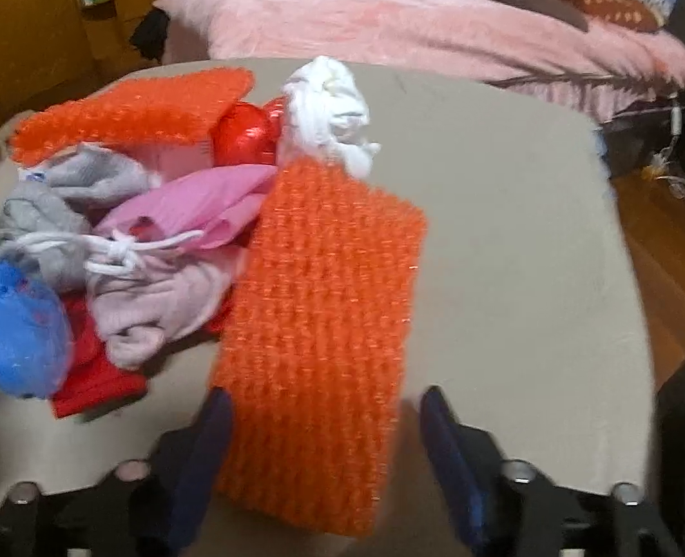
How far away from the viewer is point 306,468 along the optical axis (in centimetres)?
10.0

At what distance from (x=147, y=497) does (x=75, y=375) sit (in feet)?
0.240

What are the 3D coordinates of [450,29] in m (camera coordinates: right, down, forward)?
(0.194, -0.442, 0.583)

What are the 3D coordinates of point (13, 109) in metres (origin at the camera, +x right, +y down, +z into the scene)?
(-2.761, -1.496, 2.248)

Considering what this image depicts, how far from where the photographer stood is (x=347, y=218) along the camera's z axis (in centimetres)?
14.4

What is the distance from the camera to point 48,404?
128 millimetres

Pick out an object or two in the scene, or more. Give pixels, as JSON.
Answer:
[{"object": "orange foam net", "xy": [325, 315]}]

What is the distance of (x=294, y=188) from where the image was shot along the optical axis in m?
0.146

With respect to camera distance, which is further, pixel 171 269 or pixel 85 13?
pixel 85 13

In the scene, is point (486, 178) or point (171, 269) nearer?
point (171, 269)

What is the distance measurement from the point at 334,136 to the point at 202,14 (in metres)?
0.692

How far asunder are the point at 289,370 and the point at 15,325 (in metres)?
0.089

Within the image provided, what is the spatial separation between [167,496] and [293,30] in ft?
2.053

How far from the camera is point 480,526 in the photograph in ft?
0.199

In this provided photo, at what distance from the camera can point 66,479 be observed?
0.352ft

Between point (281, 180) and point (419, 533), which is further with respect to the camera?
point (281, 180)

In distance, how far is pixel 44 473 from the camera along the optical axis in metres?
0.107

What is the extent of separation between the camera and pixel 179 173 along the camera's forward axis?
0.512ft
